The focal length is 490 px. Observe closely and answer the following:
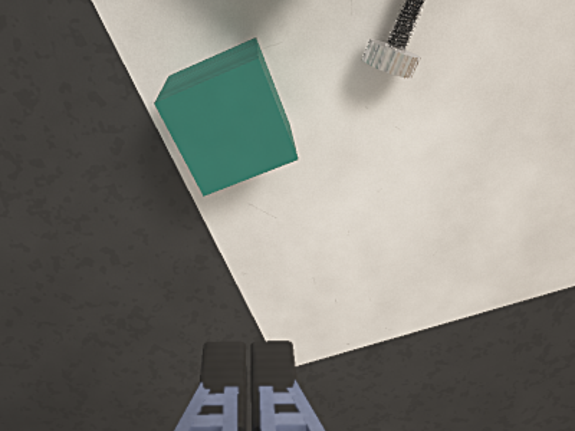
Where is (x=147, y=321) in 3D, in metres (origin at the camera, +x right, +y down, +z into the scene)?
(-0.089, 0.067, 0.304)

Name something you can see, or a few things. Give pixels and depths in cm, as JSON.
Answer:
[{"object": "bolt", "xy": [394, 51], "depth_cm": 21.2}, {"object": "cube", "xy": [227, 118], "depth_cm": 19.8}]

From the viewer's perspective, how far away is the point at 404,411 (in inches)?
14.34

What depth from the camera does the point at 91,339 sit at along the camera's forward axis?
308 mm

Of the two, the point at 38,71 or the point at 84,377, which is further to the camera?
the point at 84,377

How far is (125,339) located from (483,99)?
0.25m

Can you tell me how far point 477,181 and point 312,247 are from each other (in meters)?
0.10

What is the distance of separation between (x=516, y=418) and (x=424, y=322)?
13.5 cm

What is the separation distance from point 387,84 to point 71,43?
5.85 inches

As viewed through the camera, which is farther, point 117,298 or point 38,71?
point 117,298

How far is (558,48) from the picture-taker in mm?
241

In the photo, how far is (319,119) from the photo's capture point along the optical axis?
0.25 metres

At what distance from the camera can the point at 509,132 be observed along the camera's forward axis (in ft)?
0.85

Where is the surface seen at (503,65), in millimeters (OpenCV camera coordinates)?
(103, -71, 242)

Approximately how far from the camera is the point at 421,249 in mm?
292

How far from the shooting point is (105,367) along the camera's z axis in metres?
0.32

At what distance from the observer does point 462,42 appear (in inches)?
9.27

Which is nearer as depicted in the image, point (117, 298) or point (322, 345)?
point (117, 298)
